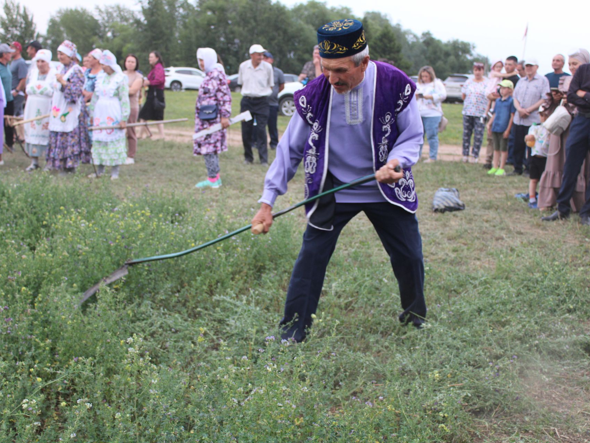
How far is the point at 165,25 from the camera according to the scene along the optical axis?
52.2 m

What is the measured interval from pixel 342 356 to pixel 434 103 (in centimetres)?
803

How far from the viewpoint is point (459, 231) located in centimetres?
613

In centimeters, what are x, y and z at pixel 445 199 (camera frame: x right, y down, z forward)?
(187, -28, 710)

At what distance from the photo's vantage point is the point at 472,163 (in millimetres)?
10831

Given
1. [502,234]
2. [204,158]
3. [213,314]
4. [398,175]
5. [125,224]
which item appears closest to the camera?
[398,175]

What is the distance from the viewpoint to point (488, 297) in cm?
422

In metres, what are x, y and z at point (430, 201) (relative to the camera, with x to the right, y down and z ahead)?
(1.81, -0.27, 7.62)

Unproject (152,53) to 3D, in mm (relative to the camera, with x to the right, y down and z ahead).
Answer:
(-2733, -3235, 10951)

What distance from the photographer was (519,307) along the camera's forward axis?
4.13 m

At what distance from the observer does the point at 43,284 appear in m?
3.86

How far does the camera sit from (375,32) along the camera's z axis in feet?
213

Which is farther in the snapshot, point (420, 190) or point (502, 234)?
point (420, 190)

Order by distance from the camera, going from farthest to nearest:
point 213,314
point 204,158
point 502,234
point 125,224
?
point 204,158 → point 502,234 → point 125,224 → point 213,314

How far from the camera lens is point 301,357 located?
2.79 meters

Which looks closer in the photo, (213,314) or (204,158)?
(213,314)

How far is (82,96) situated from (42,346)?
6.02 m

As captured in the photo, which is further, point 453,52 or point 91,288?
point 453,52

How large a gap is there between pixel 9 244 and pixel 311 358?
2.83 metres

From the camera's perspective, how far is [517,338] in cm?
379

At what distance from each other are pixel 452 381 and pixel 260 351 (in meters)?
1.13

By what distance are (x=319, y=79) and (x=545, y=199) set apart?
4.68 m

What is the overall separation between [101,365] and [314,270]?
1315 mm
